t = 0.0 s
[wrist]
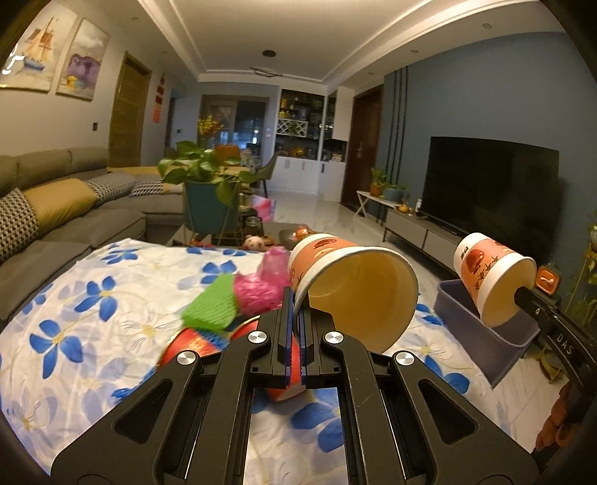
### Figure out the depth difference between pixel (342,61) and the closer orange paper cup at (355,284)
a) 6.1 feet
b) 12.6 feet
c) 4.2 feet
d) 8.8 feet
d)

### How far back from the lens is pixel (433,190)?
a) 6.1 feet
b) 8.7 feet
a)

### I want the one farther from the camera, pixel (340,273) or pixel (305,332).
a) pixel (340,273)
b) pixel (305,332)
a)

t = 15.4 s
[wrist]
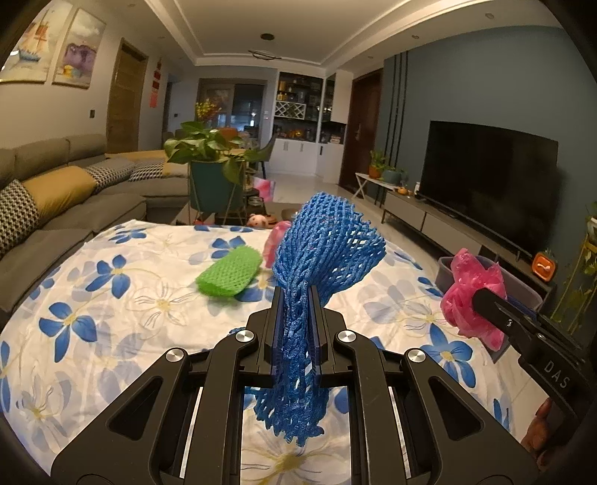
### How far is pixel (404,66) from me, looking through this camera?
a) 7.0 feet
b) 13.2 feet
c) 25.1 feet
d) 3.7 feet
a)

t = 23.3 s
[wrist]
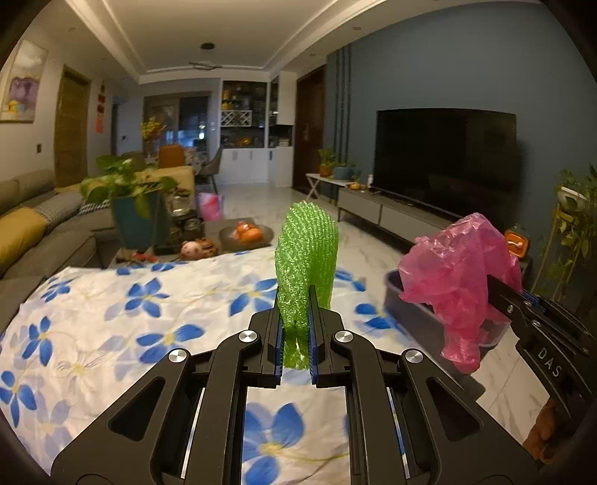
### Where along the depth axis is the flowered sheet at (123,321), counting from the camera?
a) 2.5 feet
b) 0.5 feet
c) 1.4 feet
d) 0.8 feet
d)

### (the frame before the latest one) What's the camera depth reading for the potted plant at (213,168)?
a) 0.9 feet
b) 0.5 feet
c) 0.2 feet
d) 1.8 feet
d)

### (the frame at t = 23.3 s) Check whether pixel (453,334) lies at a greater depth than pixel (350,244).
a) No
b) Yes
a)

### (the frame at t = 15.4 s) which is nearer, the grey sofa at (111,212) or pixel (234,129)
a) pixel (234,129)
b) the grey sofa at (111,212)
b)

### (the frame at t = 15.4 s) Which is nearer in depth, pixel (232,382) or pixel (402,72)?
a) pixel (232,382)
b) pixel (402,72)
a)

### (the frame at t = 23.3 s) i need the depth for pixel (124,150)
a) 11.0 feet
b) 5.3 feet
a)

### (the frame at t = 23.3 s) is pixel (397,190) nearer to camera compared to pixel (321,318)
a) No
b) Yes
a)

